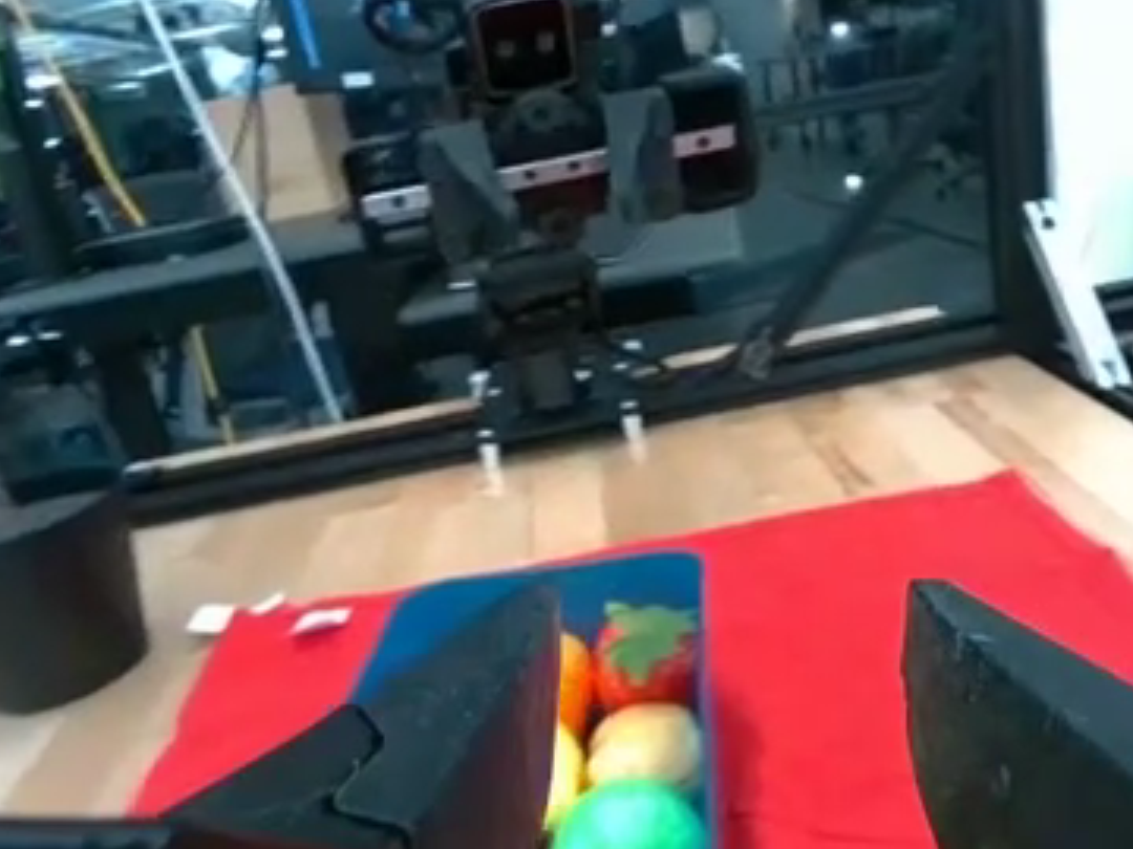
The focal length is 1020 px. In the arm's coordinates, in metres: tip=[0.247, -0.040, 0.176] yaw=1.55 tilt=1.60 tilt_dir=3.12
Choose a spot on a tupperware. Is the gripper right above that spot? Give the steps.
Tupperware: at (621, 815)
Where the gripper would land: below the image
Gap right in the image ≈ -0.041 m
Gap up in the image ≈ 0.149 m
Image right, in the arm's axes = (cos(yaw), sin(yaw)) = (cos(1.55), sin(1.55)) = (0.021, 1.000)
Image up, in the arm's axes = (-sin(yaw), cos(yaw)) = (-1.000, 0.021)
Move = gap right × image right + gap up × image up = -0.041 × (0.021, 1.000) + 0.149 × (-1.000, 0.021) = (-0.150, -0.038) m
New position = tip + move = (0.247, -0.040) + (-0.150, -0.038) = (0.097, -0.078) m
Length of the move = √((-0.150)² + (-0.038)²) = 0.155 m
Lined up (within 0.02 m)? 0.155 ≥ 0.02, so no
